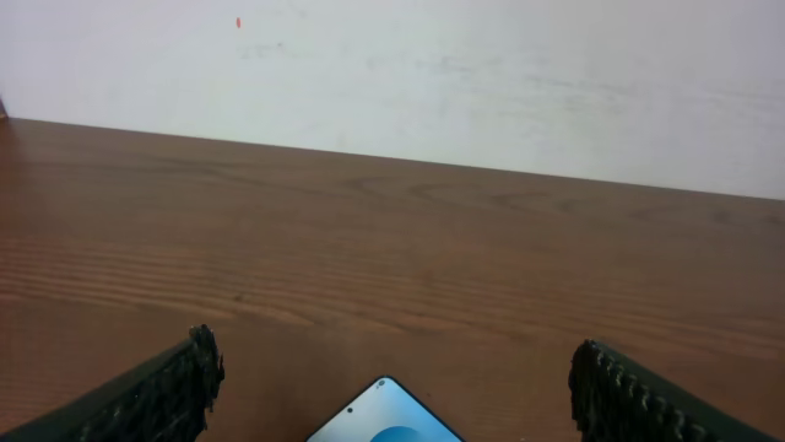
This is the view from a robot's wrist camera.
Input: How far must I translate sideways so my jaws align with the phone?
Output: Left by 5 millimetres
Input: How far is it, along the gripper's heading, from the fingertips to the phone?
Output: 97 millimetres
